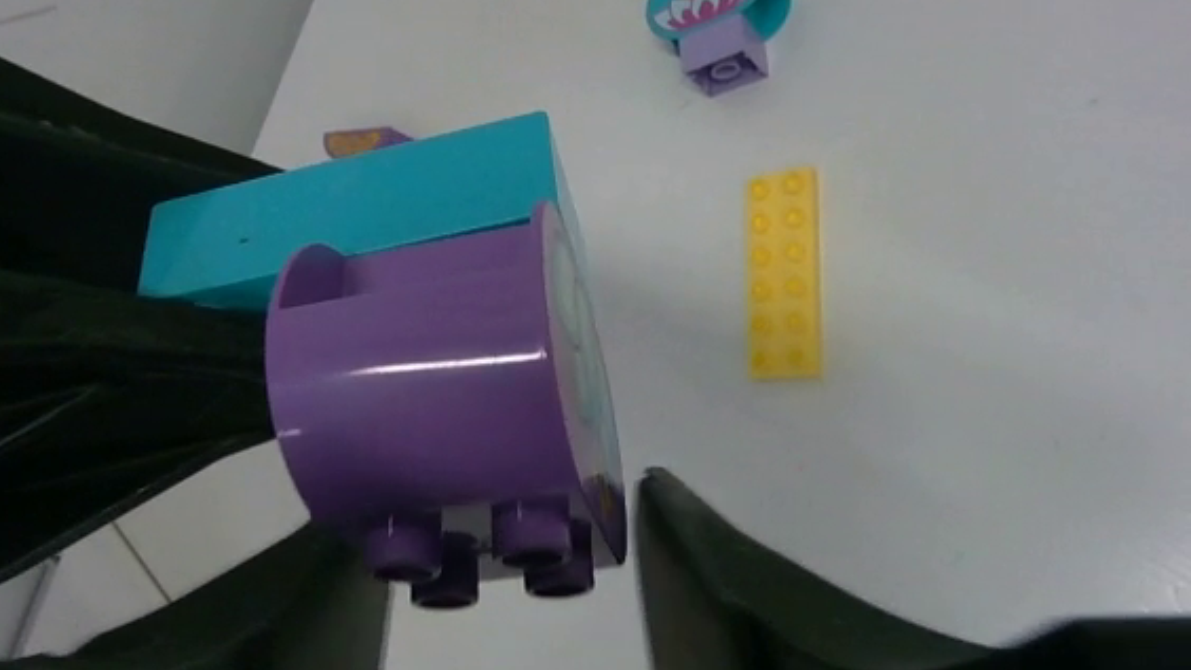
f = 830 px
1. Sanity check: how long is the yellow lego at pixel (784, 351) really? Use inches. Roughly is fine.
4
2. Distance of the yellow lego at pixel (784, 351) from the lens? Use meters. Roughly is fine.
0.37
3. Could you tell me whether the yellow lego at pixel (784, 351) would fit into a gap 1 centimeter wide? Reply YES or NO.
NO.
